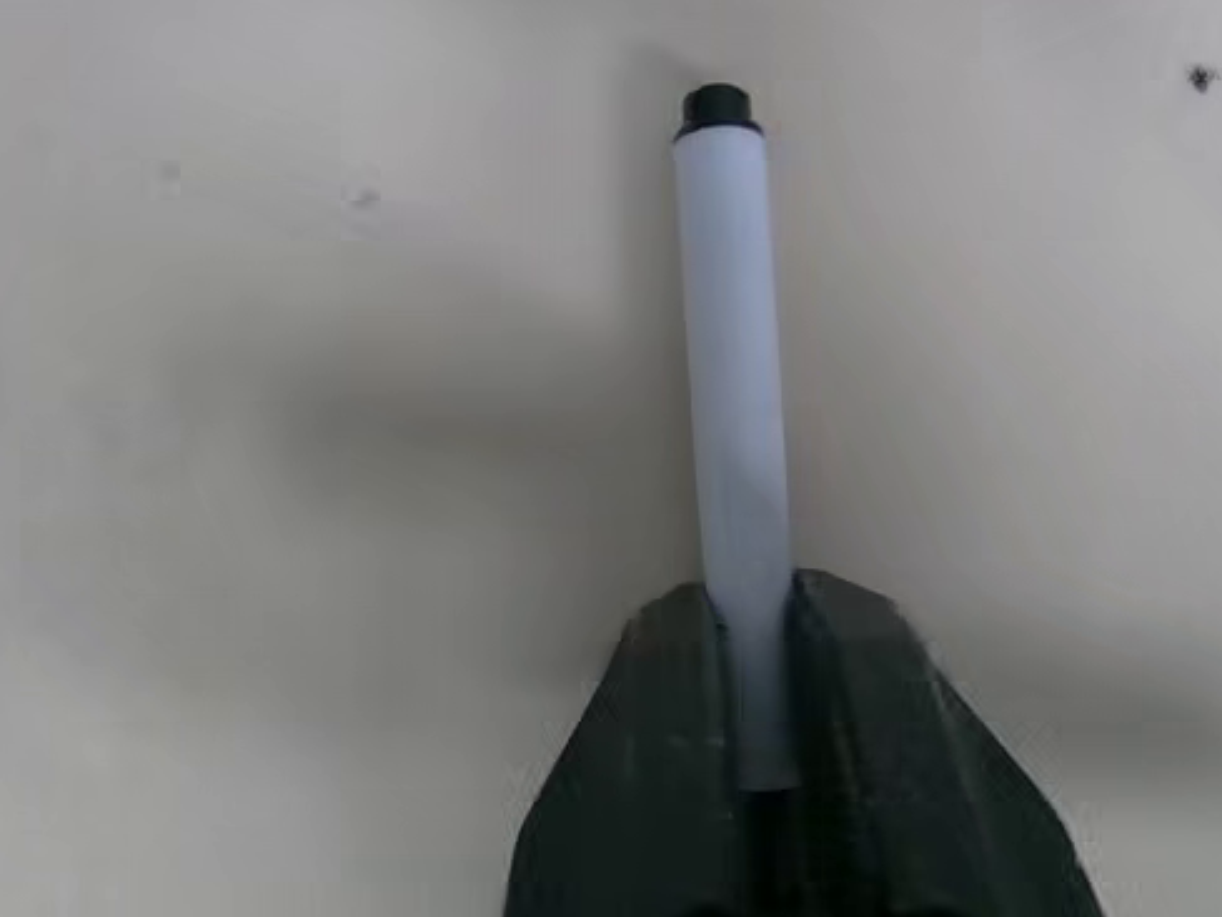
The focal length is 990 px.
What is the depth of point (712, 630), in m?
0.082
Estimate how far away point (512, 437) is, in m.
0.103
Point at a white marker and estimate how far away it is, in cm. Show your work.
Position in the image: (737, 447)
Edge pixels: (718, 125), (764, 787)
Span in the image = √((764 − 718)² + (787 − 125)²) = 664 px
Physical span ≈ 6.1 cm
Depth = focal length × physical span ÷ span in the image = 990 × 6.1 ÷ 664 = 9.1 cm
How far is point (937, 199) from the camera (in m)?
0.108
